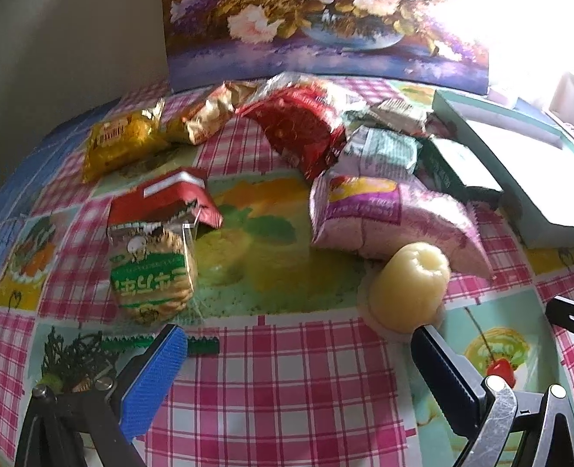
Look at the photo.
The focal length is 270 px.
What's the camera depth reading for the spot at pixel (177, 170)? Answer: 0.174 m.
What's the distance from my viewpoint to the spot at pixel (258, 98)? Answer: 0.248 m.
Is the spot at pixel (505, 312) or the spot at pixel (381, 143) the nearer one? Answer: The spot at pixel (505, 312).
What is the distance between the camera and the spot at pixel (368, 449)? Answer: 0.081 m.
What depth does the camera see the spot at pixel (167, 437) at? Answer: 0.088 m.
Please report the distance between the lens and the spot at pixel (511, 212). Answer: 0.158 m.
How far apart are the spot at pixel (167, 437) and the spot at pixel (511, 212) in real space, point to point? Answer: 0.273 m.
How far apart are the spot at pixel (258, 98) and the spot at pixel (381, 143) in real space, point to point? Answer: 0.141 m.
